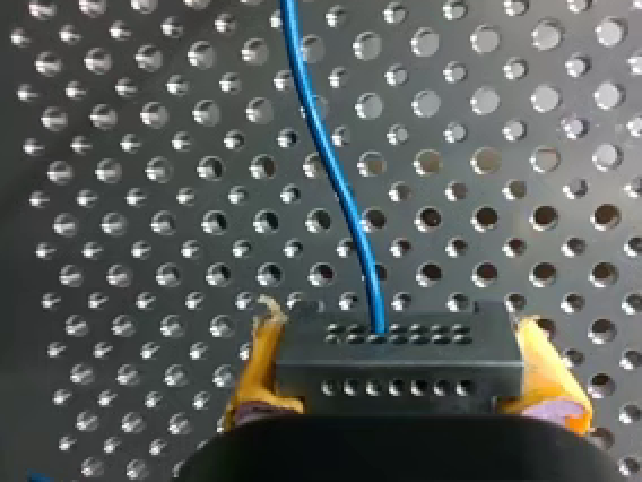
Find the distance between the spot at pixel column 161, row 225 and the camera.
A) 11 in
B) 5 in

A

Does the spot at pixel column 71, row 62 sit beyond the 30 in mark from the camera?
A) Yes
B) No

B

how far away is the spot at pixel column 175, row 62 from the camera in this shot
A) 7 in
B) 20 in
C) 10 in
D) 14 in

C

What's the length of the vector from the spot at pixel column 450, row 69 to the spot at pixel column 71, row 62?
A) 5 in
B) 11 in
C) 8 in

A

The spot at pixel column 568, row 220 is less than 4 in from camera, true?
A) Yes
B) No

B

